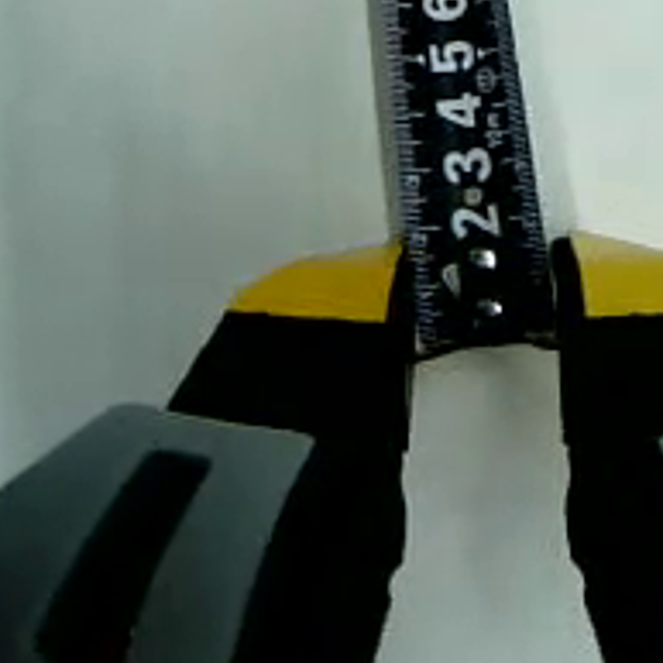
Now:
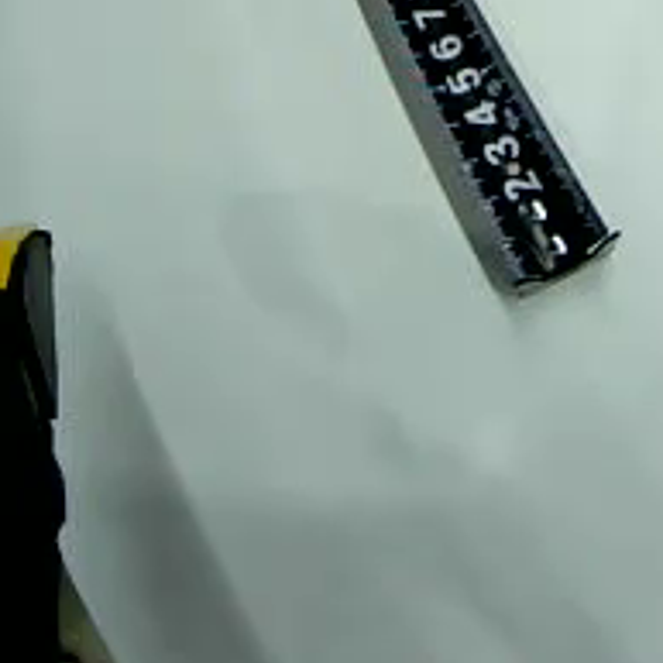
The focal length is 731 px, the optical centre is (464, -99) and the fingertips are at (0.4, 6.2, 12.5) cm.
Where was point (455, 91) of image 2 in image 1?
[434, 59]
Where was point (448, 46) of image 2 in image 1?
[447, 2]
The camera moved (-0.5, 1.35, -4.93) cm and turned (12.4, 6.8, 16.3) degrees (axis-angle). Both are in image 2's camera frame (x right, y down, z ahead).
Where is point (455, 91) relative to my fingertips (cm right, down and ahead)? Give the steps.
In image 1: (434, 59)
Lens distortion: small
Without the rotation = (434, 59) rotated by (-12.4, -6.8, -16.3) degrees = (415, 251)
Shift in y = 251 - 91 = 160 px
Pixels from centre = 251 - (-99) = 350 px
Depth = (focal length · move down - pixels from centre · move ahead) / shift = (731 · 1.35 - 350 · (-4.93)) / 160 = (986.85 - (-1725.5)) / 160 = 2712.35 / 160 = 17.0 cm
Right of the camera = (x - centre x) · depth / focal length = (455 - 464) · 17.0 / 731 = -0.2 cm
Down from the camera = (y - centre y) · depth / focal length = (91 - (-99)) · 17.0 / 731 = 4.4 cm
From the fingertips = (right, down, depth) - fingertips = (-0.2, 4.4, 17.0) - (0.4, 6.2, 12.5) = (-0.6, -1.8, 4.5) cm
Between the fingers? no
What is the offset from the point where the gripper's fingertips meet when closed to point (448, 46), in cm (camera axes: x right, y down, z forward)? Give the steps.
In image 1: (447, 2)
Lens distortion: small
Without the rotation = (447, 2) rotated by (-12.4, -6.8, -16.3) degrees = (411, 184)
Shift in y = 184 - 46 = 138 px
Pixels from centre = 184 - (-99) = 283 px
Depth = (focal length · move down - pixels from centre · move ahead) / shift = (731 · 1.35 - 283 · (-4.93)) / 138 = (986.85 - (-1395.19)) / 138 = 2382.04 / 138 = 17.3 cm
Right of the camera = (x - centre x) · depth / focal length = (448 - 464) · 17.3 / 731 = -0.4 cm
Down from the camera = (y - centre y) · depth / focal length = (46 - (-99)) · 17.3 / 731 = 3.4 cm
From the fingertips = (right, down, depth) - fingertips = (-0.4, 3.4, 17.3) - (0.4, 6.2, 12.5) = (-0.8, -2.8, 4.8) cm
Between the fingers? no
